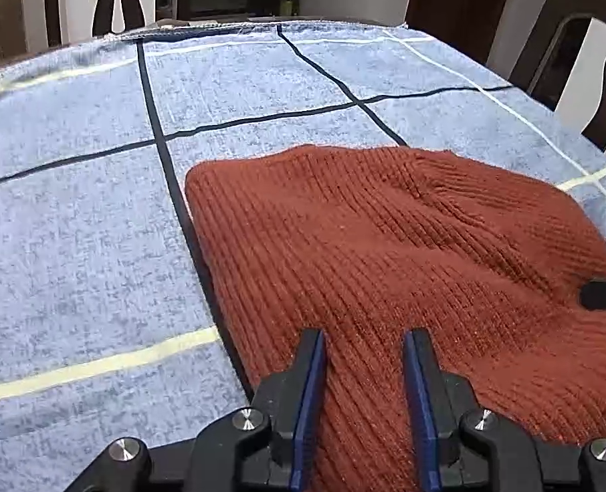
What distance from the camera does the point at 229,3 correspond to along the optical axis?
313.6 centimetres

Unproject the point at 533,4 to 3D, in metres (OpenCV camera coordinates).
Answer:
(1.526, -1.673, 2.140)

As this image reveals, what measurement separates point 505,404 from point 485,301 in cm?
4.6

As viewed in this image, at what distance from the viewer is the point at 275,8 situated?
2.913 m

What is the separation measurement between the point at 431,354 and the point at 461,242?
0.255 feet

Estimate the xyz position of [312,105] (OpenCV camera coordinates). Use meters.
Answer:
(0.006, -0.112, 0.317)

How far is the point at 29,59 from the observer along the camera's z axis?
0.330 metres

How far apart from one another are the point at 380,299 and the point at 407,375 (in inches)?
1.41

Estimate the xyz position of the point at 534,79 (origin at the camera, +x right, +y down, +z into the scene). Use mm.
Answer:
(349, -258, 521)

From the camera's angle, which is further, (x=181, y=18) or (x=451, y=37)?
(x=451, y=37)

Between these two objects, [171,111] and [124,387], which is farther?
[171,111]

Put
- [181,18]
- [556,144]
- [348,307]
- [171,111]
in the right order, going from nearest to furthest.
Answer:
[348,307] < [171,111] < [556,144] < [181,18]

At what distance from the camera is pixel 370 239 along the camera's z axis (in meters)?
0.168

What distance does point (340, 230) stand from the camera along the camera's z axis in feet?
0.556

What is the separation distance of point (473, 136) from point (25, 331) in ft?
1.098

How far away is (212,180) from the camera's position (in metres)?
0.190

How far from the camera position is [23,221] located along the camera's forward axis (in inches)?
7.94

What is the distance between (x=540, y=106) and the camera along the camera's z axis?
38.7cm

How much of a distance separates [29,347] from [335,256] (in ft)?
0.462

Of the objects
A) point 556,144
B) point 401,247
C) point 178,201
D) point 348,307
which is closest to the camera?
point 348,307

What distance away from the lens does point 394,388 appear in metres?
0.120

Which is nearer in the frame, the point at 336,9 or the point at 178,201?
the point at 178,201
